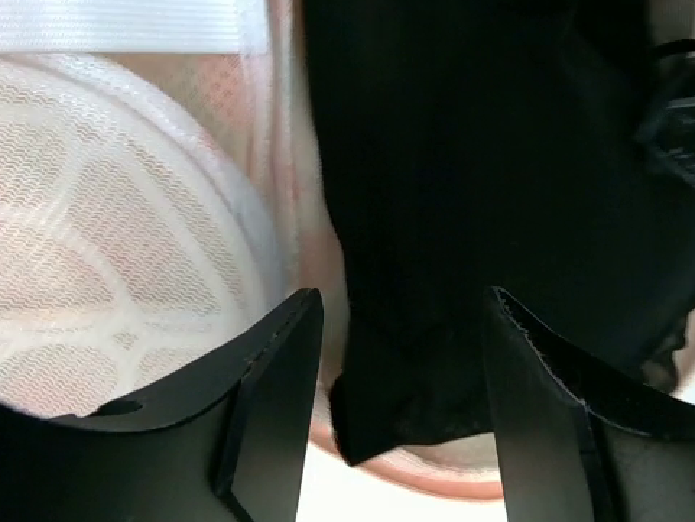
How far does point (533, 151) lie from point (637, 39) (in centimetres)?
5.1

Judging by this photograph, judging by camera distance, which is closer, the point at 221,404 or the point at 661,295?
the point at 221,404

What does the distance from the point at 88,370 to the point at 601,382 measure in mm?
123

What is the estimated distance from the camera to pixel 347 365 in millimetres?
170

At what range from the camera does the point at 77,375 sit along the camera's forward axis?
0.150 meters

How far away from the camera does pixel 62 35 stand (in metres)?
0.123

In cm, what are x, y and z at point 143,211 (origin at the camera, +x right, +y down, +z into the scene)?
(-4.8, -1.2, 13.6)

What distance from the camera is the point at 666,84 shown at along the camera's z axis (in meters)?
0.173

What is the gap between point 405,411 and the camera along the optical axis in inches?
6.87

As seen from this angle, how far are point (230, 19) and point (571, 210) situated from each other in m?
0.115

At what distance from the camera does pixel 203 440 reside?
67 millimetres

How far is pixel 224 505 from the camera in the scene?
76mm

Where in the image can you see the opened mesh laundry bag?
(85, 216)

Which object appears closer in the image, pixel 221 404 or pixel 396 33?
pixel 221 404

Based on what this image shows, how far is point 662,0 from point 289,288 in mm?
147

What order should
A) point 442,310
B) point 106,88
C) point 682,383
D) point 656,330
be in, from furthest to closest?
point 682,383 → point 656,330 → point 442,310 → point 106,88

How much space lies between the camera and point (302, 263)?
15.8cm

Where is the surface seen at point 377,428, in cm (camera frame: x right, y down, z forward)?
(0.9, 5.1, 17.4)
